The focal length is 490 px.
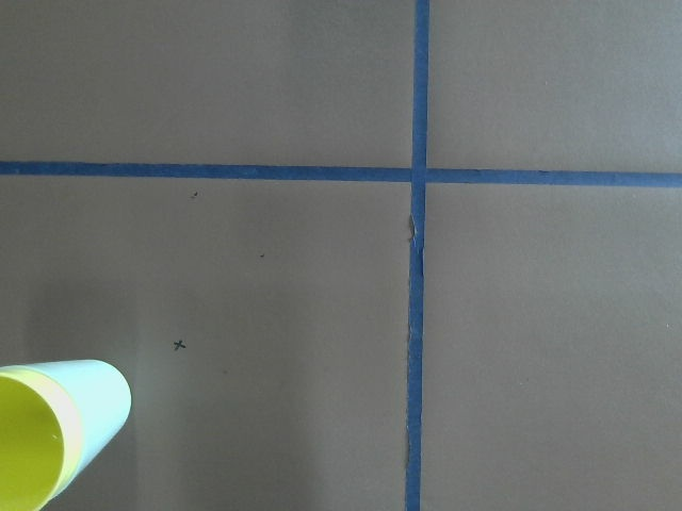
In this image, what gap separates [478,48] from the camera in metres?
0.352

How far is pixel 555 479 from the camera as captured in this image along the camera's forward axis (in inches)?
13.37

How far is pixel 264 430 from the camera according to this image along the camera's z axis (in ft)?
1.122

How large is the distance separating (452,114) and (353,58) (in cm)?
8.2

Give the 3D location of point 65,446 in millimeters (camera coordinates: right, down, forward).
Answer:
(-137, 96, 244)

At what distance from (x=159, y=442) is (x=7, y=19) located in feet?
1.063

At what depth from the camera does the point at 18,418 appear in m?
0.308

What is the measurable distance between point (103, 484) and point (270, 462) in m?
0.117

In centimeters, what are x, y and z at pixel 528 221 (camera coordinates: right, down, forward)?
(13.1, -2.3, 34.7)

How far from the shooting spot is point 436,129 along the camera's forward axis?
35.0 cm

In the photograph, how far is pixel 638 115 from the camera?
1.149 feet

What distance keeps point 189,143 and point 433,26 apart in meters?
0.194

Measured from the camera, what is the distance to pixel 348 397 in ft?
1.124

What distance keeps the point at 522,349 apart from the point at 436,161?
0.477 feet

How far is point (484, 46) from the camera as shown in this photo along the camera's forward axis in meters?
0.352

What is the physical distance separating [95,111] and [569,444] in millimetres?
408

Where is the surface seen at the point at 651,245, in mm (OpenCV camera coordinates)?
(218, -6, 346)

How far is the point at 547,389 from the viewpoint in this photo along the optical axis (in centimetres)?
34.2
